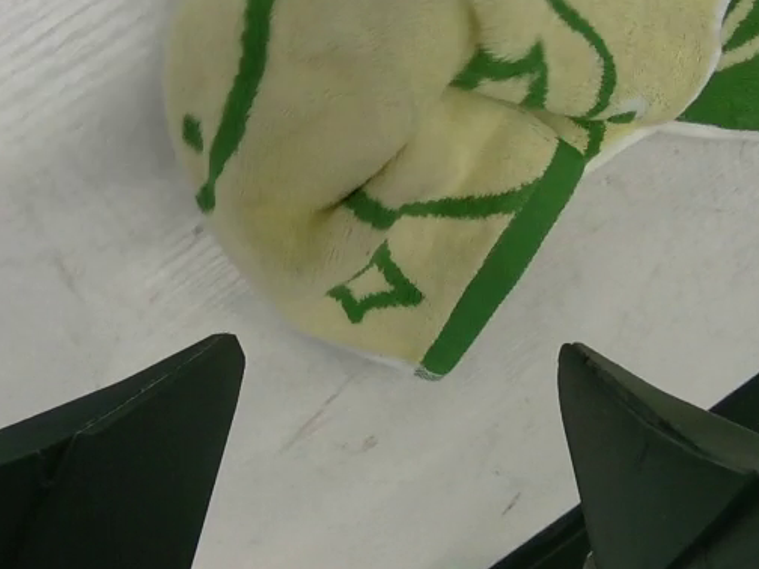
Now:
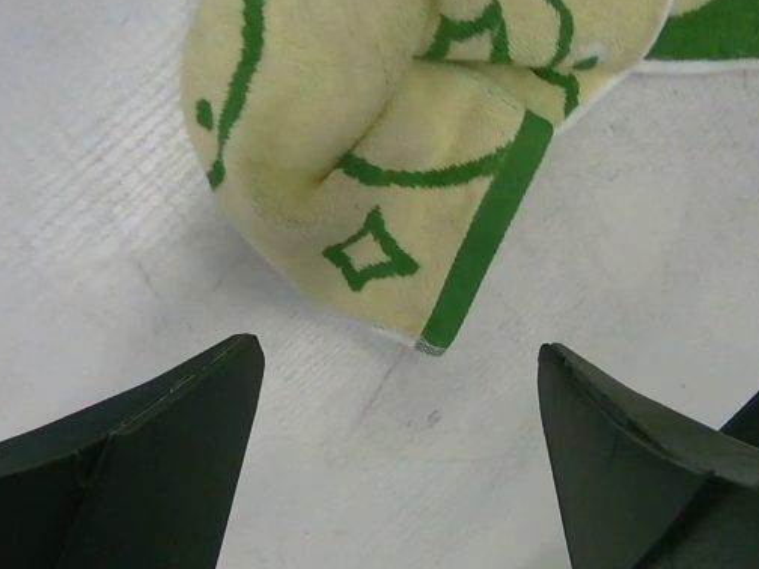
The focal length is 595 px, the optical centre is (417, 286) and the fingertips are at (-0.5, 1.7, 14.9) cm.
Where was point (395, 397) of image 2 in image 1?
[334, 422]
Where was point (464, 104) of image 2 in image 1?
[489, 131]
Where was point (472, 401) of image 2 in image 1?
[410, 429]
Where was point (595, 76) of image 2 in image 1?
[625, 128]
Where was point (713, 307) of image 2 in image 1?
[655, 360]
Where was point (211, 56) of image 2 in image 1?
[202, 62]
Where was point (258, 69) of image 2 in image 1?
[260, 87]
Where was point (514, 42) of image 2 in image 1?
[553, 91]
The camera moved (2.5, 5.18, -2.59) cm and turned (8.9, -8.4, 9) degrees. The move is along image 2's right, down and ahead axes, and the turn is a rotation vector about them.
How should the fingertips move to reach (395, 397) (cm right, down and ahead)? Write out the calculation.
Match in image 1: (334, 422)
Lens distortion: small
With the camera's turn undone = (334, 422) rotated by (-8.9, 8.4, -9) degrees = (450, 527)
Parallax in y = 527 - 397 = 130 px
Pixels from centre = 527 - 286 = 241 px
Depth = (focal length · move down - pixels from centre · move ahead) / parallax = (595 · 5.18 - 241 · (-2.59)) / 130 = (3082.1 - (-624.19)) / 130 = 3706.29 / 130 = 28.5 cm
Right of the camera = (x - centre x) · depth / focal length = (395 - 417) · 28.5 / 595 = -1.1 cm
Down from the camera = (y - centre y) · depth / focal length = (397 - 286) · 28.5 / 595 = 5.3 cm
From the fingertips = (right, down, depth) - fingertips = (-1.1, 5.3, 28.5) - (-0.5, 1.7, 14.9) = (-0.6, 3.6, 13.6) cm
Between the fingers? no
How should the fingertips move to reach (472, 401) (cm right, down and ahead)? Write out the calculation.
Match in image 1: (410, 429)
Lens distortion: small
With the camera's turn undone = (410, 429) rotated by (-8.9, 8.4, -9) degrees = (531, 526)
Parallax in y = 526 - 401 = 125 px
Pixels from centre = 526 - 286 = 240 px
Depth = (focal length · move down - pixels from centre · move ahead) / parallax = (595 · 5.18 - 240 · (-2.59)) / 125 = (3082.1 - (-621.6)) / 125 = 3703.7 / 125 = 29.6 cm
Right of the camera = (x - centre x) · depth / focal length = (472 - 417) · 29.6 / 595 = 2.7 cm
Down from the camera = (y - centre y) · depth / focal length = (401 - 286) · 29.6 / 595 = 5.7 cm
From the fingertips = (right, down, depth) - fingertips = (2.7, 5.7, 29.6) - (-0.5, 1.7, 14.9) = (3.2, 4.0, 14.7) cm
Between the fingers? no
